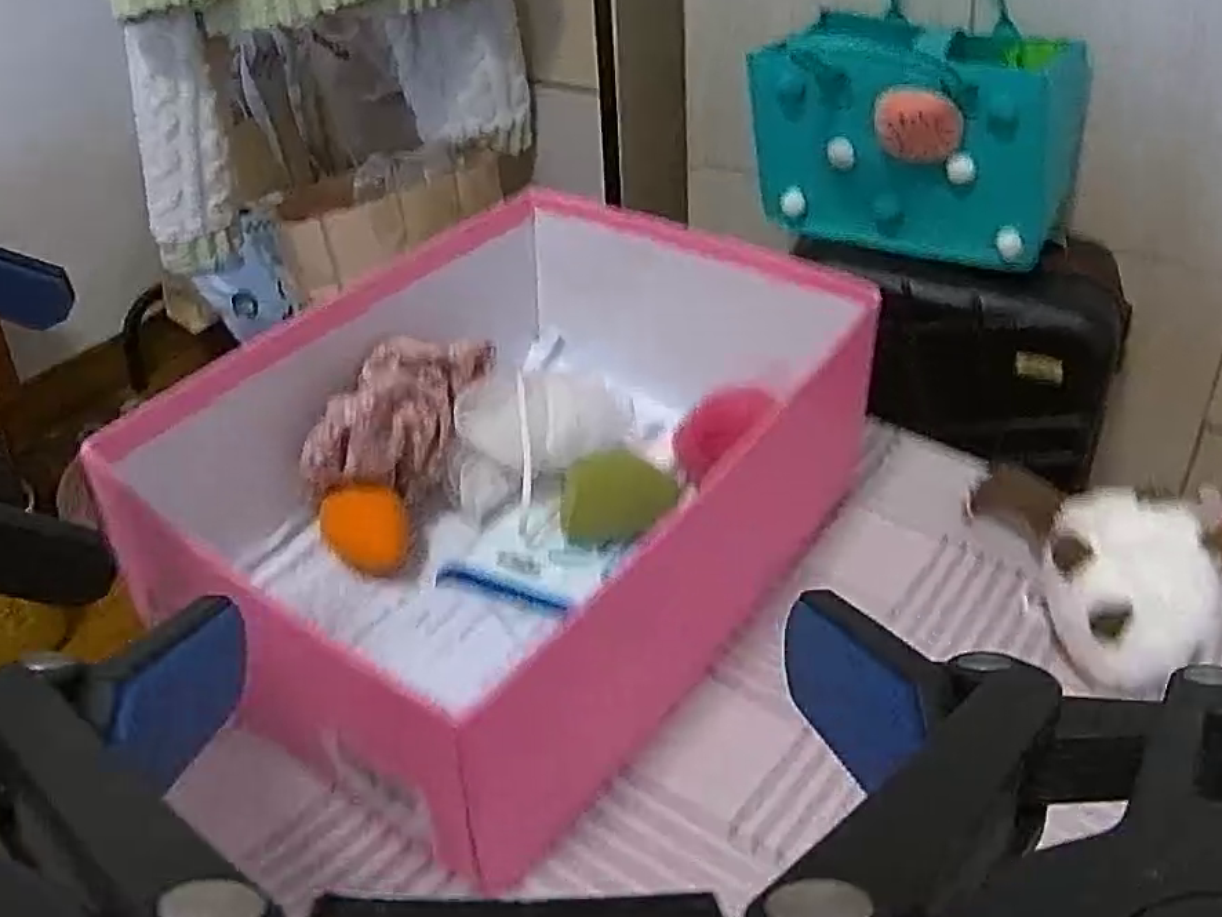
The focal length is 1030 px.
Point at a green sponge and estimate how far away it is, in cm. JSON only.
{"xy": [613, 494], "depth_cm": 44.3}
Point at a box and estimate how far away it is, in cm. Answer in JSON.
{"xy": [666, 313], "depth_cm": 52.6}
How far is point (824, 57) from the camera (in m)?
0.906
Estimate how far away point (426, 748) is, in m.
0.281
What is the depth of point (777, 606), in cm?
43.7
